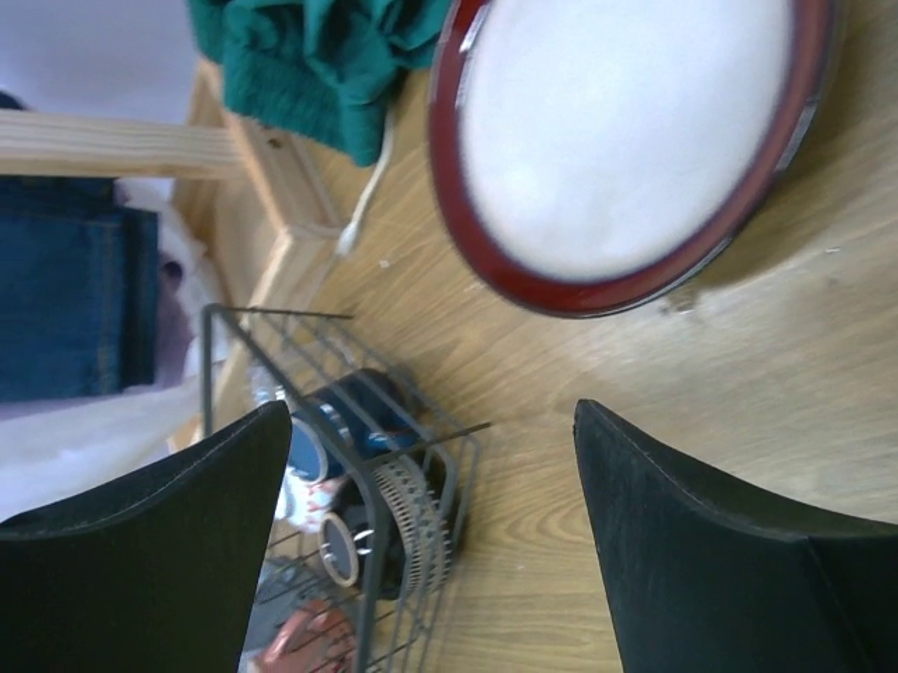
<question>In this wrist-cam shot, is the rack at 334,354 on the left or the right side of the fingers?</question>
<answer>left</answer>
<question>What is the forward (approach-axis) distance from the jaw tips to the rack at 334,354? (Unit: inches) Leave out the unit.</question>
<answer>9.6</answer>
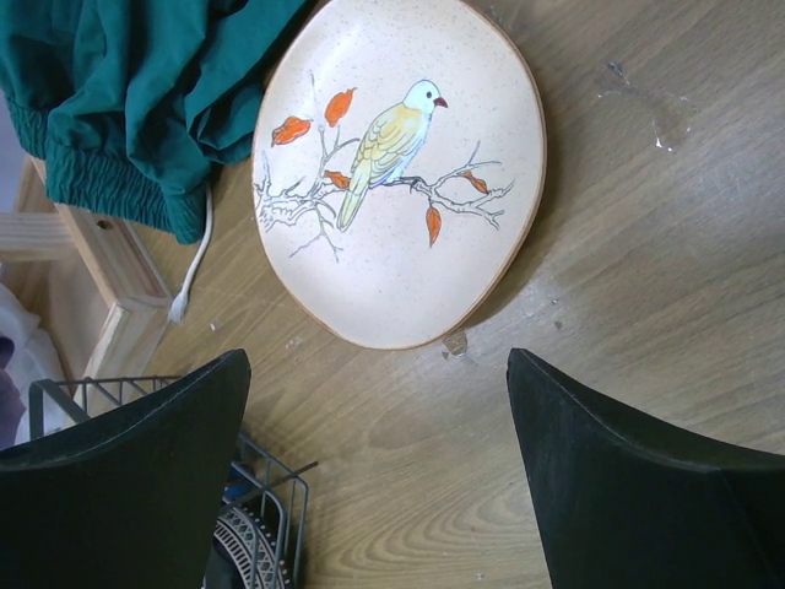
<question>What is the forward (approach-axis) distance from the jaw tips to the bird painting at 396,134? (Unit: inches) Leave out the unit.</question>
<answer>6.7</answer>
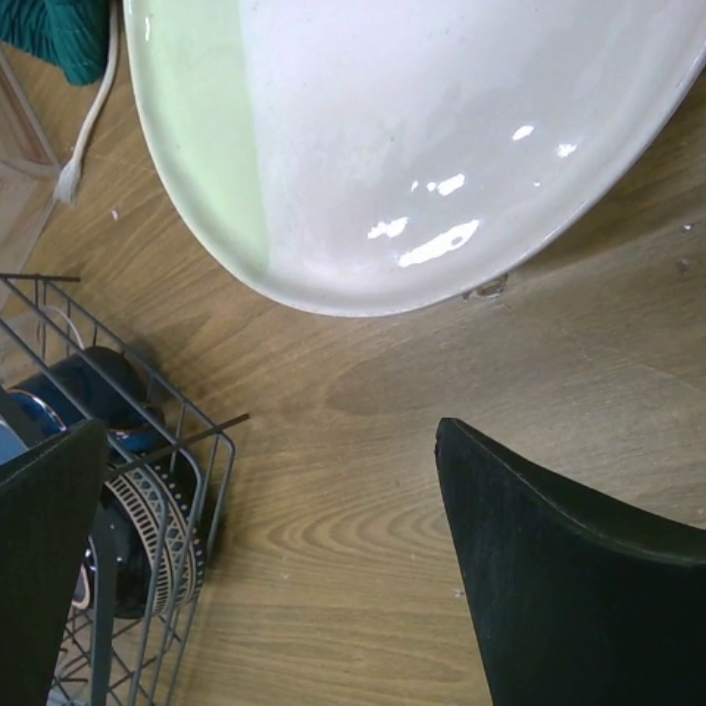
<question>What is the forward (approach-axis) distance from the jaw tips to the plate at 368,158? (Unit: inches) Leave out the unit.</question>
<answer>3.1</answer>
